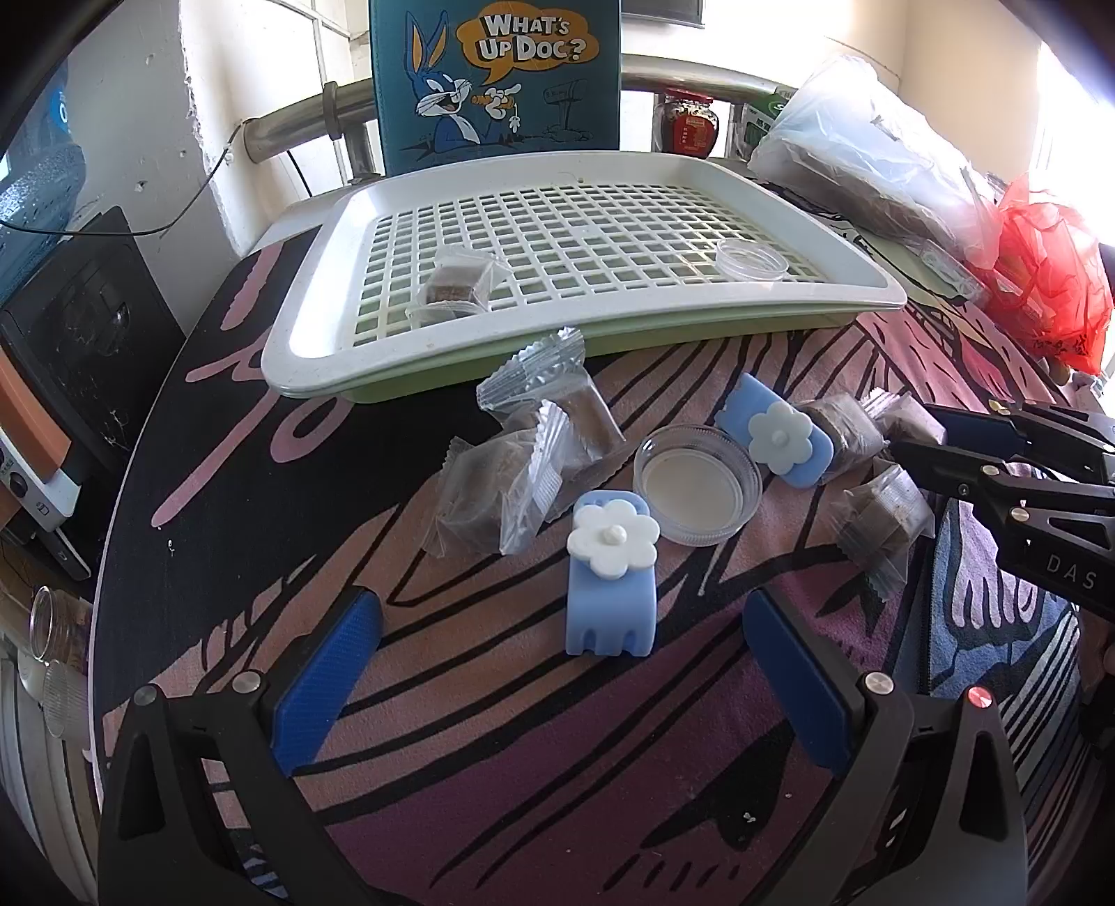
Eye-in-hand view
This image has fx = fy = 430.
Prompt: Could you tell me the width of the white flower knob at (613,539), in centimeters?
Response: 2.0 centimetres

Prompt: What's the as-the-crow-flies distance from the white flower knob at (613,539) to the red-lidded jar at (687,127), in centimeters?
Response: 56.4 centimetres

Prompt: In this picture, how far from the camera is the white slotted tray, in centimeters?
Response: 22.4 centimetres

Prompt: From the camera's point of view, which is nearer: the red-lidded jar at (687,127) or the white flower knob at (613,539)?
Response: The white flower knob

